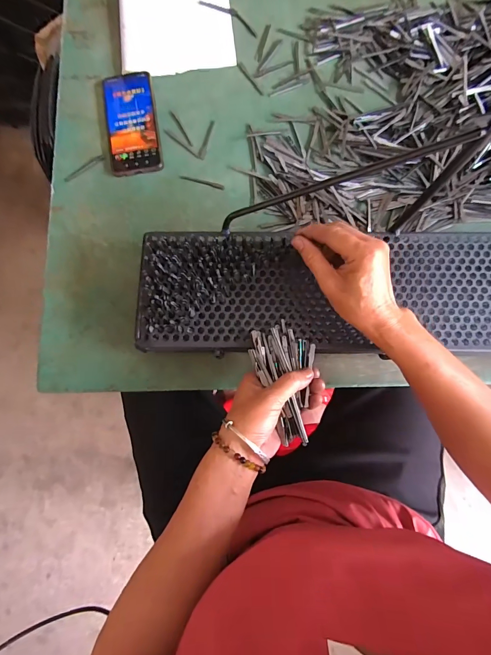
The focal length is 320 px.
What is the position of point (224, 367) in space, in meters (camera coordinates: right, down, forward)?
(-0.028, 0.053, 0.429)

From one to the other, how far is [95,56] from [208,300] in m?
0.469

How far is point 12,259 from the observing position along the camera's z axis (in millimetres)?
1193

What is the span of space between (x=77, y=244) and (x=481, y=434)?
0.524 meters

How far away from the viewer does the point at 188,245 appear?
14.96 inches

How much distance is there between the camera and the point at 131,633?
0.878 feet

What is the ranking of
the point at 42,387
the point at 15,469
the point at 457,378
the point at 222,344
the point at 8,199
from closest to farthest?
1. the point at 457,378
2. the point at 222,344
3. the point at 42,387
4. the point at 15,469
5. the point at 8,199

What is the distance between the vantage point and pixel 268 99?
0.502 m

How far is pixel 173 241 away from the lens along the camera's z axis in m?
0.384

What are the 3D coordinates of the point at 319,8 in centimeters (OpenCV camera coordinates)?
(11.9, -51.0, 51.9)

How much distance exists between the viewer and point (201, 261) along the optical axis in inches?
14.81

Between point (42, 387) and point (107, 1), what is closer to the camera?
point (42, 387)

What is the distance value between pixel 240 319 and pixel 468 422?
0.242 m

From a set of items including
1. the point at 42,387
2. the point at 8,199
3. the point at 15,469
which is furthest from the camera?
the point at 8,199

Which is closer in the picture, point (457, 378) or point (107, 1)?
point (457, 378)

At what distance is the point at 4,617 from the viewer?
98.3 cm

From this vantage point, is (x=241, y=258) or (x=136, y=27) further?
(x=136, y=27)

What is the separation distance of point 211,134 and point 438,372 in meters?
0.451

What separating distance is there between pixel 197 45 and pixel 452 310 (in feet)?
1.813

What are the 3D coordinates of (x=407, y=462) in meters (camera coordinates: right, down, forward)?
(0.217, 0.181, 0.435)

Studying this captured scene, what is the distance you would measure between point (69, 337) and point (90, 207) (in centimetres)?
19.1

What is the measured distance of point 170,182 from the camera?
0.481 metres

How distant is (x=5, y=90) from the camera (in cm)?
102.8
